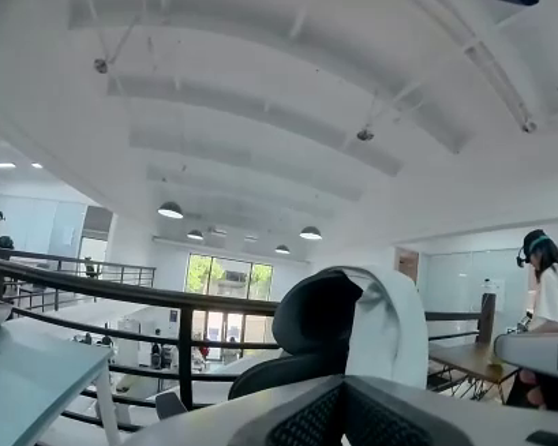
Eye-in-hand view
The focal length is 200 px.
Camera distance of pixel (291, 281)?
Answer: 7.40 metres
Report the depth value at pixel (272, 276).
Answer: 7.24 metres
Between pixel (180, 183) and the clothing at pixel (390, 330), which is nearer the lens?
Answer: the clothing at pixel (390, 330)
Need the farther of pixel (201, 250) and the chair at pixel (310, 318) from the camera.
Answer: pixel (201, 250)
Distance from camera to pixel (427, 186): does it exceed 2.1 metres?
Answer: yes
